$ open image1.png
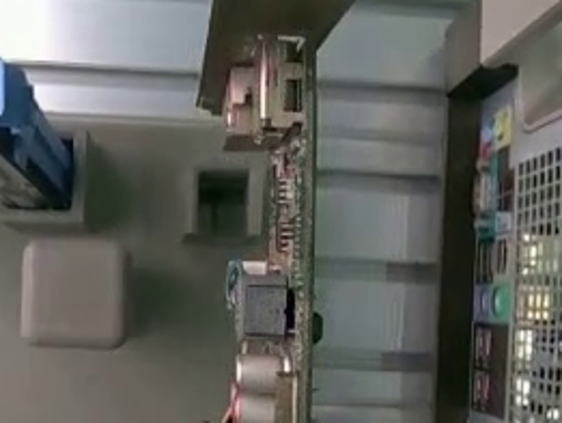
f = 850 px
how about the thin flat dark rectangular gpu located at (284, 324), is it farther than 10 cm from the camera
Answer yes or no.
Yes

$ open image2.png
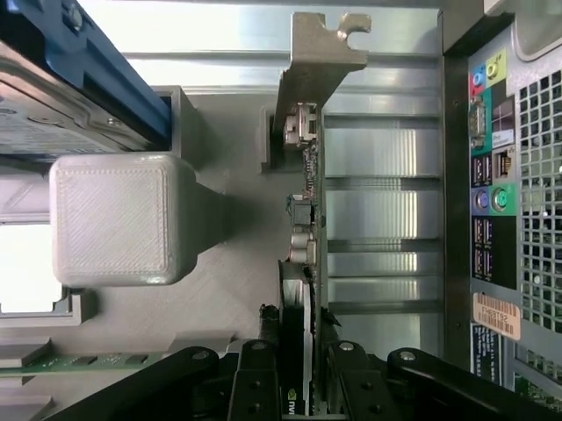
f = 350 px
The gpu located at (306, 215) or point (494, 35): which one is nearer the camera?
gpu located at (306, 215)

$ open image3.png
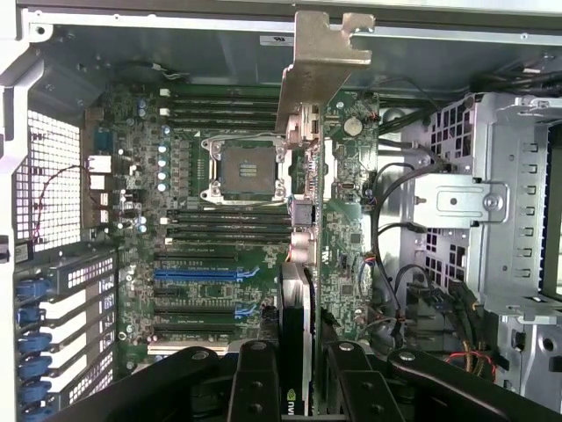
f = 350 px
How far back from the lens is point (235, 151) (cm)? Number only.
37.7

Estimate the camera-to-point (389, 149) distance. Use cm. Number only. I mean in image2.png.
22.4

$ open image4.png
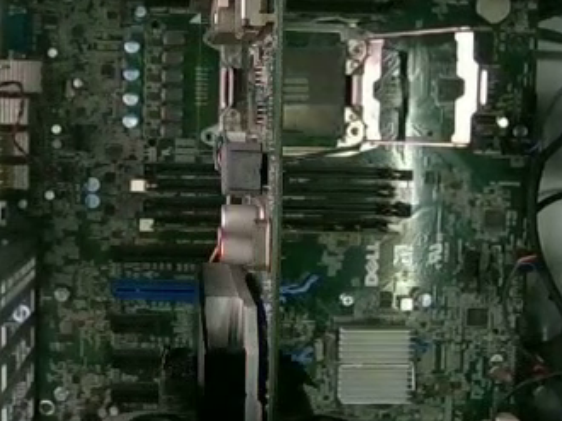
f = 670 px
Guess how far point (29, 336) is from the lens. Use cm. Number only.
36.1

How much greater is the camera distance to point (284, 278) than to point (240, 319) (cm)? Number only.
26.3

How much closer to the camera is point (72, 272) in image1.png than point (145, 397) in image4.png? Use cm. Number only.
16.4

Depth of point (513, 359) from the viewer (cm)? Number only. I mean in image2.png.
19.3

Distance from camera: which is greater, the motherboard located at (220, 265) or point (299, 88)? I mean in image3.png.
motherboard located at (220, 265)

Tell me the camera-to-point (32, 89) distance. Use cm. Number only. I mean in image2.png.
9.3

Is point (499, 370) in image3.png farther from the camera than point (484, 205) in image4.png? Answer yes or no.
No

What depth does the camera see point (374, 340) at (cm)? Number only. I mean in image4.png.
40.2

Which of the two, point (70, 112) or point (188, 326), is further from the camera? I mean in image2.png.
point (188, 326)

